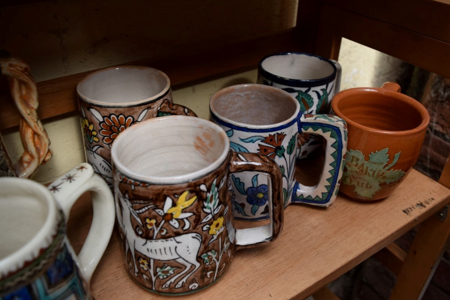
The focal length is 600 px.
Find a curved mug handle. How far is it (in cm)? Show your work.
Location: (100, 208)
Opposite edges: (77, 165), (90, 279)
Size in pixels = √((90 − 77)² + (279 − 165)²) = 115 px
Actual size ≈ 8.5 cm
Depth = focal length × actual size ÷ size in pixels = 600 × 8.5 ÷ 115 = 44.3 cm
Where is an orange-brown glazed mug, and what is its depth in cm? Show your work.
Location: (379, 139)
Opposite edges: (370, 200), (387, 82)
Size in pixels = √((387 − 370)² + (200 − 82)²) = 119 px
Actual size ≈ 10.8 cm
Depth = focal length × actual size ÷ size in pixels = 600 × 10.8 ÷ 119 = 54.5 cm
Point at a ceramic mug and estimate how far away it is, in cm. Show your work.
Location: (184, 203)
Opposite edges: (174, 115), (192, 291)
Size in pixels = √((192 − 174)² + (291 − 115)²) = 177 px
Actual size ≈ 13.2 cm
Depth = focal length × actual size ÷ size in pixels = 600 × 13.2 ÷ 177 = 44.7 cm
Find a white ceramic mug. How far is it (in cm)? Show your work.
Location: (121, 108)
Opposite edges: (84, 143), (158, 70)
Size in pixels = √((158 − 84)² + (143 − 70)²) = 104 px
Actual size ≈ 8.8 cm
Depth = focal length × actual size ÷ size in pixels = 600 × 8.8 ÷ 104 = 50.8 cm
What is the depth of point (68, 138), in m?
0.59
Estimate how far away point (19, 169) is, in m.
0.47
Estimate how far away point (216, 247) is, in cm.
45.4
